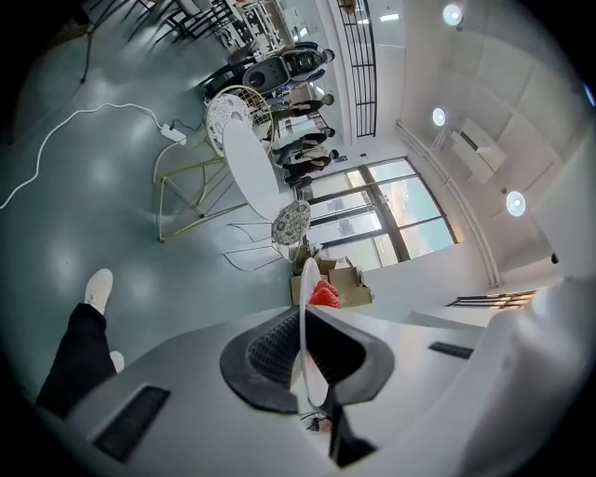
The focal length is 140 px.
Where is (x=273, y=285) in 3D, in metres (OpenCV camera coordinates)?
(-0.357, 0.656, 1.830)

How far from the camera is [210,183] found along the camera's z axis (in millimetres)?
1097

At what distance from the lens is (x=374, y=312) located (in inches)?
103.62

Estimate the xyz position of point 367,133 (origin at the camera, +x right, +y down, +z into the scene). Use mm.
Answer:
(2516, -3861, 4249)

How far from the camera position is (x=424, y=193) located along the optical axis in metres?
3.461

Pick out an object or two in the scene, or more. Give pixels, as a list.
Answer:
- plate [306,373]

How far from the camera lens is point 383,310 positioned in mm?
2594

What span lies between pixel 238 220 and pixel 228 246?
1.183ft

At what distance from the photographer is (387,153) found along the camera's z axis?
408.3 centimetres

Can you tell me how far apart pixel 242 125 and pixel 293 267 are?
250.7 cm

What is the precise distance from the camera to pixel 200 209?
0.955 m

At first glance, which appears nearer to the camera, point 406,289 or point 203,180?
point 203,180

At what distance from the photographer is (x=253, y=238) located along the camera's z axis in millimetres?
1655

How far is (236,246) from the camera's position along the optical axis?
51.26 inches

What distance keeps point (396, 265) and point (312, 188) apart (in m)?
3.415

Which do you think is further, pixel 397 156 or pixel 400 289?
pixel 397 156

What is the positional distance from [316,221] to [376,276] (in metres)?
2.275

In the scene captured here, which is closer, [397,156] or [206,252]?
[206,252]
